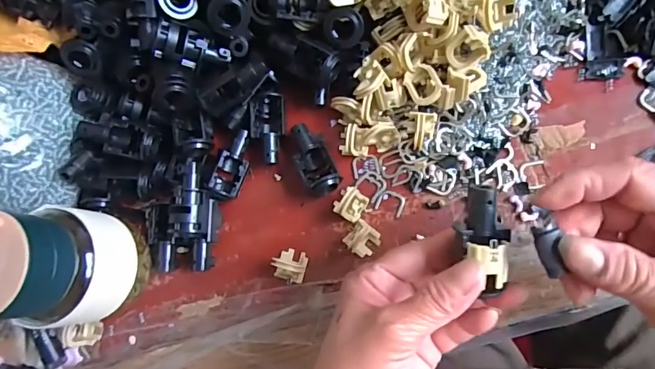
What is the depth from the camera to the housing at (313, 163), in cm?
30.9
